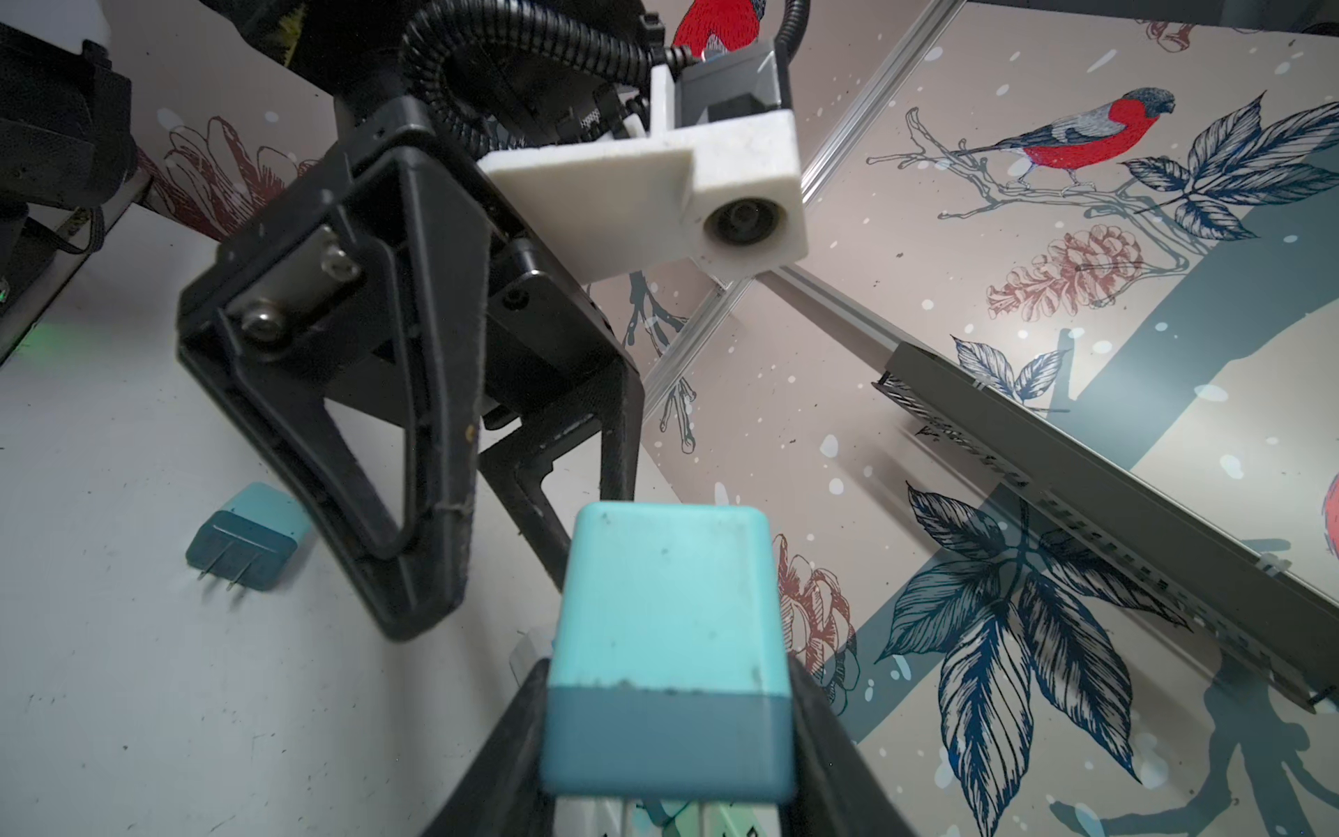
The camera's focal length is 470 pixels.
Input: Guess how far the blue socket block at pixel (x=667, y=722) is from the lens. (in mm)
Output: 74 mm.
Input: The blue socket block at pixel (x=667, y=722) width in mm?
Output: 40 mm.
